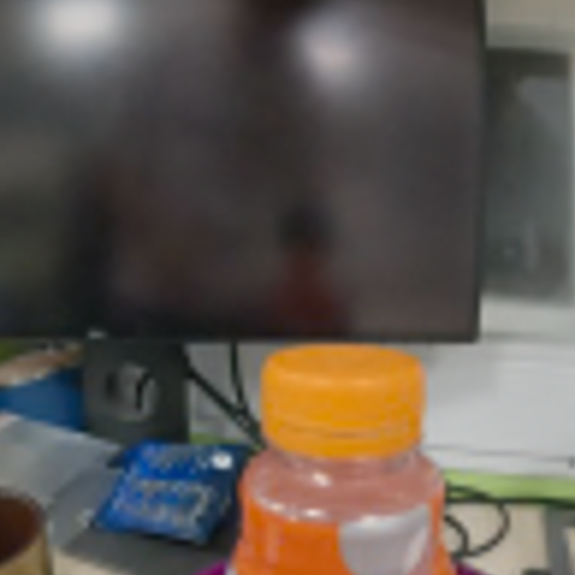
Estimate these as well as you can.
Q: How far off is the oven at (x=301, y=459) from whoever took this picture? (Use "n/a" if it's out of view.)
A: n/a
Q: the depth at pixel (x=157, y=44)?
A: I'd say 34.1cm.
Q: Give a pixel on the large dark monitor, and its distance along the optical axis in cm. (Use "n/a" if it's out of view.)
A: (x=174, y=139), 35.0cm
